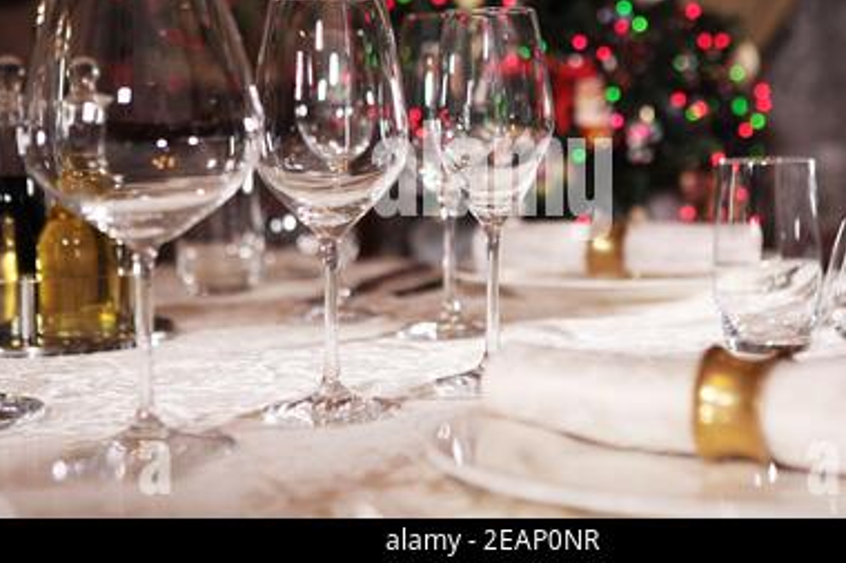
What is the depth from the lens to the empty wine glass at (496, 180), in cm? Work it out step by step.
Edges: (474, 8), (474, 393)
Real size parallel to the image plane ≈ 27.1 cm
Size in pixels = 393 − 8 = 385 px
Focal length ≈ 1340 px
Distance = focal length × real size ÷ size in pixels = 1340 × 27.1 ÷ 385 = 94.3 cm
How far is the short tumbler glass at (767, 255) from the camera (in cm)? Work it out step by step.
Edges: (767, 156), (767, 353)
Real size parallel to the image plane ≈ 14.2 cm
Size in pixels = 353 − 156 = 197 px
Distance = focal length × real size ÷ size in pixels = 1340 × 14.2 ÷ 197 = 96.6 cm
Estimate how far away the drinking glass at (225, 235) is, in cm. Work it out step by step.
Edges: (250, 174), (249, 290)
Real size parallel to the image plane ≈ 12.7 cm
Size in pixels = √((250 − 249)² + (290 − 174)²) = 116 px
Distance = focal length × real size ÷ size in pixels = 1340 × 12.7 ÷ 116 = 146.7 cm
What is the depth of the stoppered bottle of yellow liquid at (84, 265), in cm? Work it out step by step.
Edges: (49, 196), (53, 353)
Real size parallel to the image plane ≈ 12.9 cm
Size in pixels = √((53 − 49)² + (353 − 196)²) = 157 px
Distance = focal length × real size ÷ size in pixels = 1340 × 12.9 ÷ 157 = 110.1 cm
